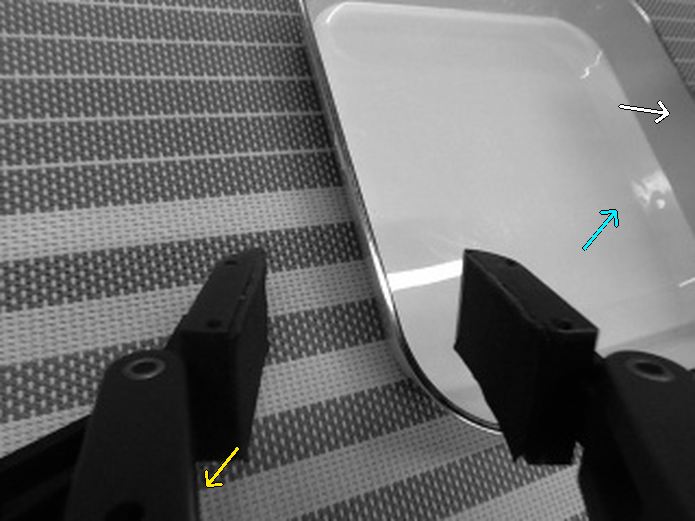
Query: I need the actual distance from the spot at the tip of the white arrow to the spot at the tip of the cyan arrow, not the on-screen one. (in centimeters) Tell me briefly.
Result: ~5.0cm
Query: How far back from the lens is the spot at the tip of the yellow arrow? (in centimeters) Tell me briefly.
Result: About 10.0cm.
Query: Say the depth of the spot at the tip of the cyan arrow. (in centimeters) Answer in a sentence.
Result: The depth is 17.6cm.
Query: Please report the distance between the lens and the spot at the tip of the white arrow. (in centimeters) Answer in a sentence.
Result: The spot at the tip of the white arrow sits about 19.0cm away.
